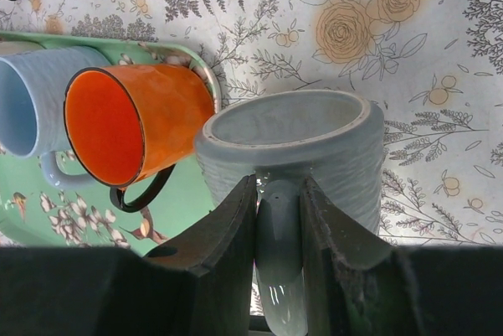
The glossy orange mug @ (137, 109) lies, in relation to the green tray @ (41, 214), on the right side of it in the image.
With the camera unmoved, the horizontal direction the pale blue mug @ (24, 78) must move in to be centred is right.
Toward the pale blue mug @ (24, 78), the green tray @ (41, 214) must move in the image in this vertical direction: up.
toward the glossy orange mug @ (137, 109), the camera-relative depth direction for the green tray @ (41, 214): closer
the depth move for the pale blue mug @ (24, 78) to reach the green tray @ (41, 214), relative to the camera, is farther
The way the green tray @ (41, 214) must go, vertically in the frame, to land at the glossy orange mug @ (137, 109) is up.
